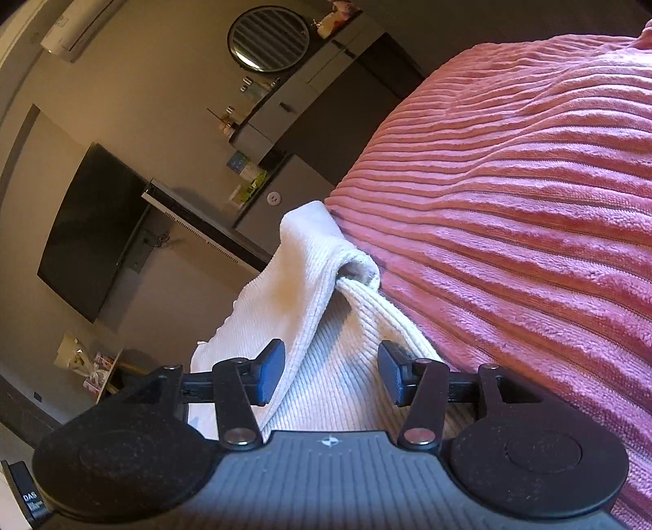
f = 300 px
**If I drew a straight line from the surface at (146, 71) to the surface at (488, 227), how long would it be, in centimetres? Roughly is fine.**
184 cm

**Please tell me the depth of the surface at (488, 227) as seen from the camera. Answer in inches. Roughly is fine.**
6 in

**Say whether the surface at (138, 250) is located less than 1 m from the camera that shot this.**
No

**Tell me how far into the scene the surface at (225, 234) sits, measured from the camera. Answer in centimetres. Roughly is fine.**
139 cm

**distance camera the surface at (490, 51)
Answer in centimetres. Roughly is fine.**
26 cm

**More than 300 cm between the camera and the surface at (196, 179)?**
No

